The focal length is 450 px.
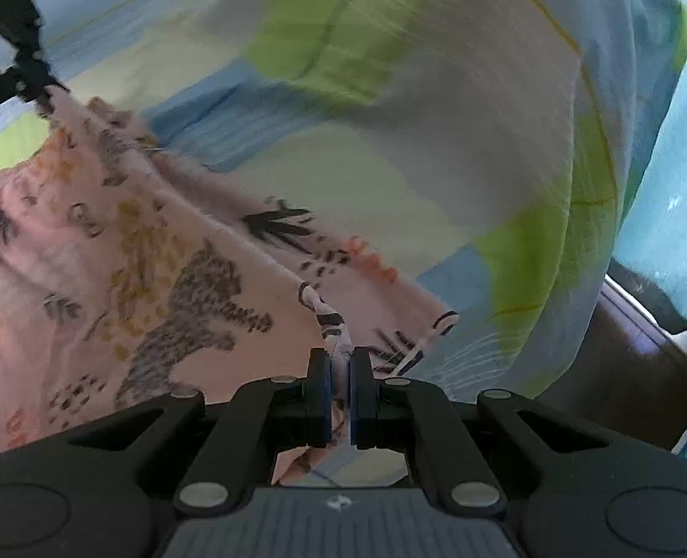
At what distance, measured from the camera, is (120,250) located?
0.960ft

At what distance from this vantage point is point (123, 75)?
1.405 ft

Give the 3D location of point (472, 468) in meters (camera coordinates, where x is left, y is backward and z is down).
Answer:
(-0.021, -0.068, 0.031)

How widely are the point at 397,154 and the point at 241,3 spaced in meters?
0.224

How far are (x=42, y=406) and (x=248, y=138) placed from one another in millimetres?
252

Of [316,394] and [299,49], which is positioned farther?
[299,49]

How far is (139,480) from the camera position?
0.205 feet

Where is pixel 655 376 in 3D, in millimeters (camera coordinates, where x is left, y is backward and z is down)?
(-487, -592, 157)

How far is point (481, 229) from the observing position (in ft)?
0.938

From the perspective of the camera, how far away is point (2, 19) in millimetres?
233

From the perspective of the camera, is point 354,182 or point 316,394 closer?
point 316,394

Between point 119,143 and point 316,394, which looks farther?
point 119,143

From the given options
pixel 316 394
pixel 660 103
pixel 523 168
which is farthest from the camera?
pixel 660 103

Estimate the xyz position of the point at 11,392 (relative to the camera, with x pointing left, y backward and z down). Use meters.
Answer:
(0.238, -0.262, 0.084)

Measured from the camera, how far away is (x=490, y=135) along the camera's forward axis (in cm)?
27.0

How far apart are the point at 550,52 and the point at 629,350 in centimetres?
56.7

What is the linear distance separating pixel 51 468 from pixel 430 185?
0.910 ft

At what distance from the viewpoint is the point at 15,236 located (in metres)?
0.306

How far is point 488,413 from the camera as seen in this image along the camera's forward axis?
8.8cm

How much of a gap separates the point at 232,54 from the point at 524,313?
342 mm

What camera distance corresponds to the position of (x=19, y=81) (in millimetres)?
271

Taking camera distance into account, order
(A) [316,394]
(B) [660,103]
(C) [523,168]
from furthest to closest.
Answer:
1. (B) [660,103]
2. (C) [523,168]
3. (A) [316,394]

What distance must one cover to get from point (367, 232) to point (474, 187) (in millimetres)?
75
